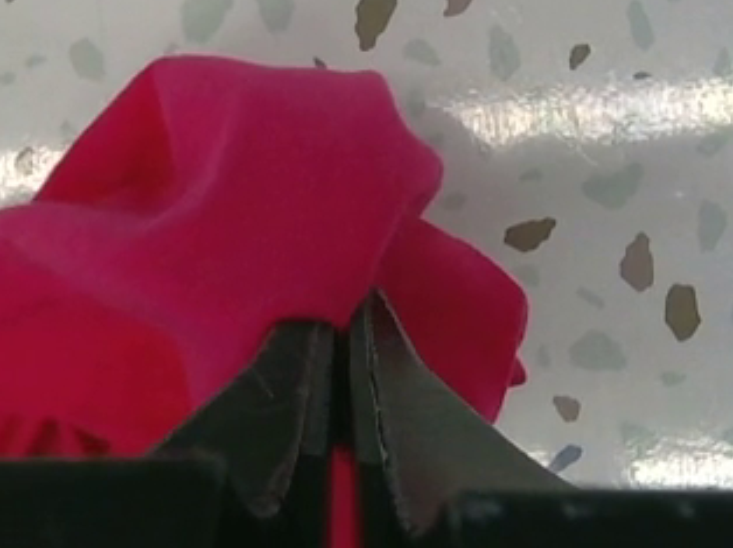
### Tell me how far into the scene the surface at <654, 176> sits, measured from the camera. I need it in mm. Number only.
330

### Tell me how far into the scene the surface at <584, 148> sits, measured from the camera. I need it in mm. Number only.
333

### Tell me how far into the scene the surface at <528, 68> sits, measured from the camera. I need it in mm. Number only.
333

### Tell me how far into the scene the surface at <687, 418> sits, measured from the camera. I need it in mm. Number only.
338

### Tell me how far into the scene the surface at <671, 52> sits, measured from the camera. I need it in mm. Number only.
324

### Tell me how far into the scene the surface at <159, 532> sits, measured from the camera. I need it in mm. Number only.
35

